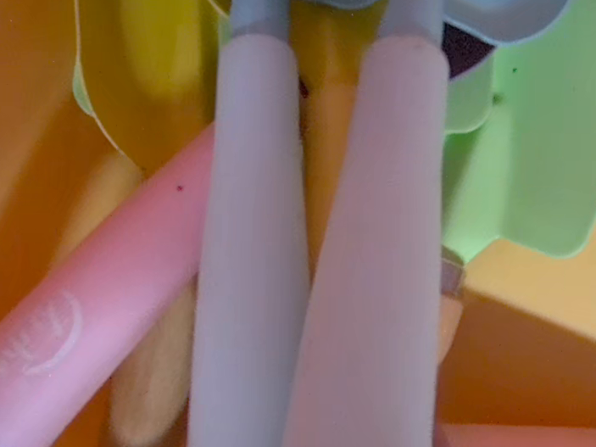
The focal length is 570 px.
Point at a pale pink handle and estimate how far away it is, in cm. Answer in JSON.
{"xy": [28, 377], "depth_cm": 11.7}
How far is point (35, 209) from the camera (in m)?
0.143
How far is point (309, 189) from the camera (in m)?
0.116
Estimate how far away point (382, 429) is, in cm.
8.5
